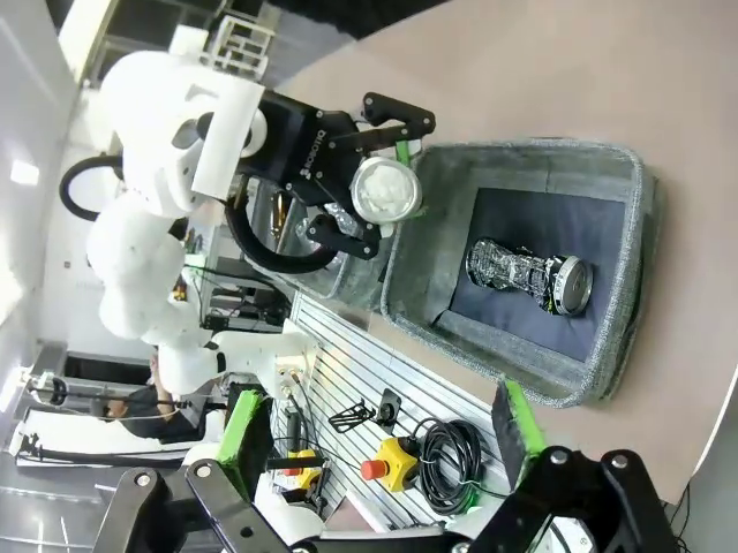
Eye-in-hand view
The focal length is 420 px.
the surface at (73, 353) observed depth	5.0 m
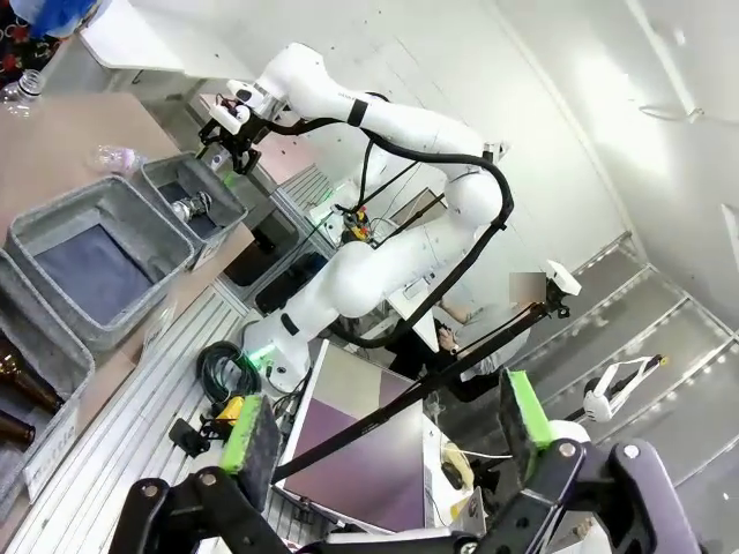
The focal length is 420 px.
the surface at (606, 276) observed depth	3.6 m
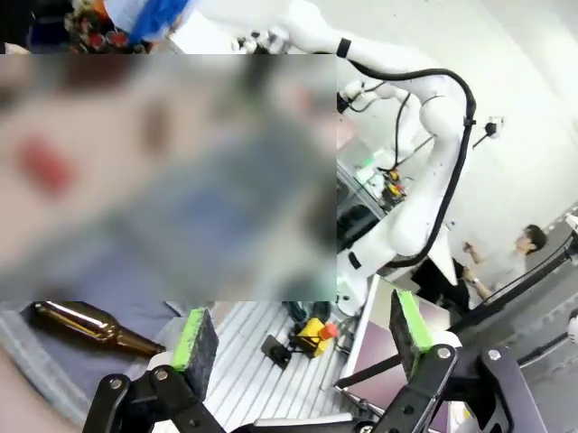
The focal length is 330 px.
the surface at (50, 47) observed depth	1.8 m
